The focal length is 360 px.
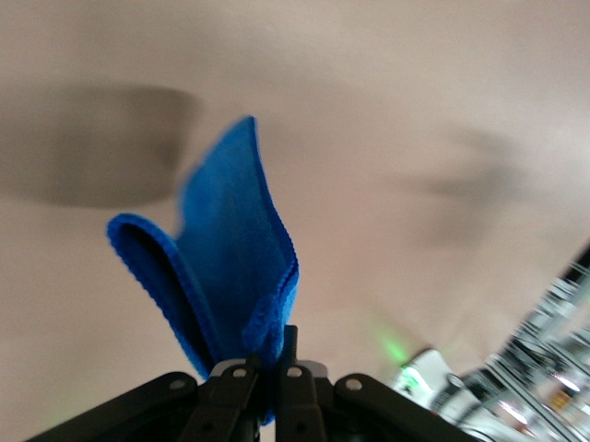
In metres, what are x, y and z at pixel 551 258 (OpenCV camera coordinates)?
(0.906, 0.119, 1.264)

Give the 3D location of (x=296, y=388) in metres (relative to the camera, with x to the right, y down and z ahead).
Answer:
(0.000, 0.050, 0.110)

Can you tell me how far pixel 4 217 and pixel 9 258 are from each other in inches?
1.91

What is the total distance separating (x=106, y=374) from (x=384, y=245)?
20.23 inches

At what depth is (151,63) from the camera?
0.336 m

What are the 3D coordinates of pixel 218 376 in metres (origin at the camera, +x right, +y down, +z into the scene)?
(-0.027, 0.051, 0.120)

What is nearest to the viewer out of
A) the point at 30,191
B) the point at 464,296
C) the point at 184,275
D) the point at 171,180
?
the point at 184,275

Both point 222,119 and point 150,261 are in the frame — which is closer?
point 150,261

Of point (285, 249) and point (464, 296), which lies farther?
point (464, 296)

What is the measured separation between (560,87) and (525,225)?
0.411 metres

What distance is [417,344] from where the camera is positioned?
1.058 m

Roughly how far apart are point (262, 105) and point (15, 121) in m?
0.235

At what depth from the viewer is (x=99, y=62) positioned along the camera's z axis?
315 millimetres

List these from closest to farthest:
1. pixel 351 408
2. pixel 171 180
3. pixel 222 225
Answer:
pixel 351 408, pixel 222 225, pixel 171 180

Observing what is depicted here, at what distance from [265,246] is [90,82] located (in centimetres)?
26.1

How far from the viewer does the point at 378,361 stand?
980mm

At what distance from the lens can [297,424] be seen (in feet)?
0.288

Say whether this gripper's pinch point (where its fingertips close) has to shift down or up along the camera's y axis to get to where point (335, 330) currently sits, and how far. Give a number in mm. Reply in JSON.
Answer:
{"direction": "down", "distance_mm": 165}

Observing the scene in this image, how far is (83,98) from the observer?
1.062 feet

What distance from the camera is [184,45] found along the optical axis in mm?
341

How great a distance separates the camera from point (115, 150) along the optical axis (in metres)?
0.361

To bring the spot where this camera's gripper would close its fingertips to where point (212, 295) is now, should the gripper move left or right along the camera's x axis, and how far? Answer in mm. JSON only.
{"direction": "left", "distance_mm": 32}

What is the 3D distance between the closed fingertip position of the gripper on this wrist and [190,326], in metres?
0.044

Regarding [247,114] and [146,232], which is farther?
[247,114]

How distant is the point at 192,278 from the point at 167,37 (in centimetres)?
26.6

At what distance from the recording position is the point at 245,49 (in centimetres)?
37.0

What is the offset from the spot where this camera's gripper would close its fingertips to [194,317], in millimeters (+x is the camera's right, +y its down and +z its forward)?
(-40, -18, 8)
